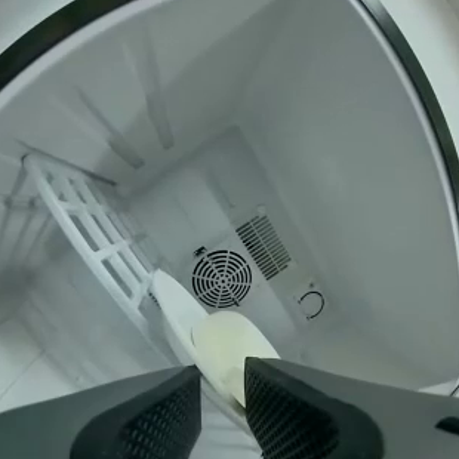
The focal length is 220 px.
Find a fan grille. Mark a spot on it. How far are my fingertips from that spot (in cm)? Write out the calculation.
Where the fingertips would meet: pixel (245, 353), depth ≈ 11.0 cm
Fan grille: pixel (219, 274), depth ≈ 28.3 cm
Ahead = object depth - fingertip depth = 28.3 - 11.0 = 17.3 cm
Right of the fingertips ≈ -2.1 cm
Down from the fingertips ≈ -2.2 cm
Total distance = √(ahead² + right² + down²) = √(17.3² + (-2.1)² + (-2.2)²) = 17.6 cm
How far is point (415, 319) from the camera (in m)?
0.174
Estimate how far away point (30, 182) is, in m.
0.116
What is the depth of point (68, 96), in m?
0.080
